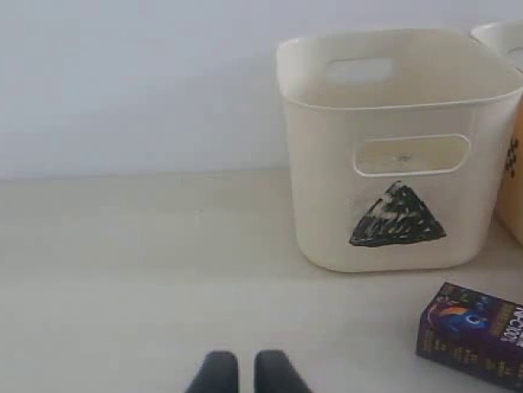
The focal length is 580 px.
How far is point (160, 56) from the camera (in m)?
0.635
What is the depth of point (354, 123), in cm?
40.1
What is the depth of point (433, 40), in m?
0.591
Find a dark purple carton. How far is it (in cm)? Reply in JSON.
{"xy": [515, 346], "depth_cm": 35.2}
